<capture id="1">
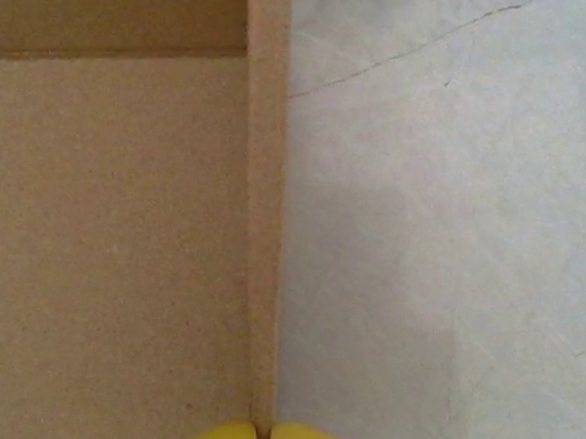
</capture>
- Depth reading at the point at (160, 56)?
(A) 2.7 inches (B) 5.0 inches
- B
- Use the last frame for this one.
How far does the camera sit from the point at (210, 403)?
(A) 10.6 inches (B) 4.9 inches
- B
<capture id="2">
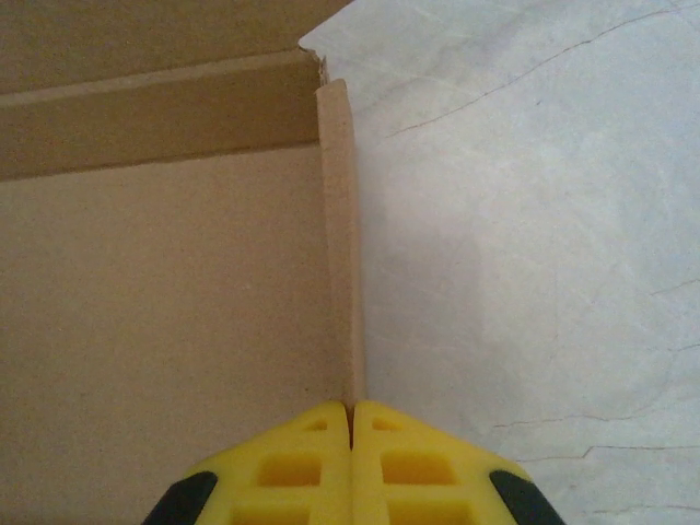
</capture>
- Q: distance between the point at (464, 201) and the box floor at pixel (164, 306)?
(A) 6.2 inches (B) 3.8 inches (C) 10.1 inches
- B
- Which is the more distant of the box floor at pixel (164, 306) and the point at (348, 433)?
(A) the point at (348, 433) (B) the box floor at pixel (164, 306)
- B
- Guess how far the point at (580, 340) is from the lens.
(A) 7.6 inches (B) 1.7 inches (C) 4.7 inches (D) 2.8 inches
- C
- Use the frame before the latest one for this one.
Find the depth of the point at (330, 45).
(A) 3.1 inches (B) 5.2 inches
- B
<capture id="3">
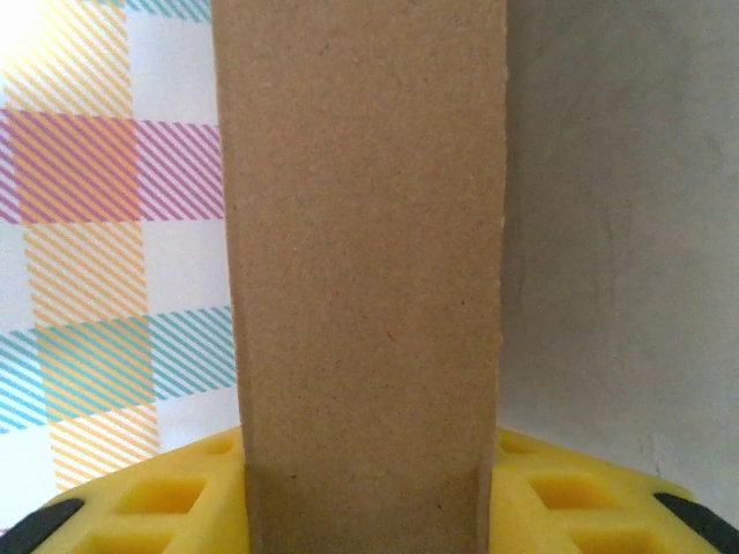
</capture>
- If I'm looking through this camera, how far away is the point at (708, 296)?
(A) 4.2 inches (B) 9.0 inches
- A
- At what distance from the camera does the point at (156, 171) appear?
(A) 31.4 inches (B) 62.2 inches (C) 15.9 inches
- C
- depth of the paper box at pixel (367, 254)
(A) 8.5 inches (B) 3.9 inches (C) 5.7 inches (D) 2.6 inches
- D
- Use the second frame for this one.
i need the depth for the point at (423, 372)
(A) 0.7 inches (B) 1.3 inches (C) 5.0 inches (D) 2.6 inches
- C
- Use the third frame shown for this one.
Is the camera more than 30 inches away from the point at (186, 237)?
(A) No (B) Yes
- A
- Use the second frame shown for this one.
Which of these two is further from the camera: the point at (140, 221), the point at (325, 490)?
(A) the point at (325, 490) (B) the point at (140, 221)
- B
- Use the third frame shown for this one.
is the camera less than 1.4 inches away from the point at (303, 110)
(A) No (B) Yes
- A
